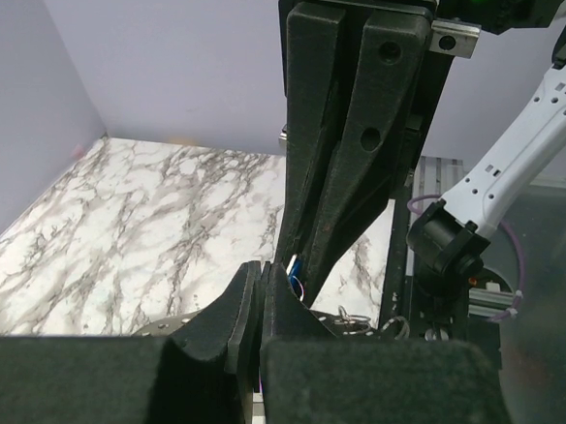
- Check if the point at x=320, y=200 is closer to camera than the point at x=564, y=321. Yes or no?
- Yes
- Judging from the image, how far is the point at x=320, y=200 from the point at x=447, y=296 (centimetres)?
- 42.8 cm
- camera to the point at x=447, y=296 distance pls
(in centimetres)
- 52.3 cm
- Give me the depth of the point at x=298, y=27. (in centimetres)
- 14.6 cm
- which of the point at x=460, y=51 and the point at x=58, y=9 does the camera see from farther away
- The point at x=58, y=9
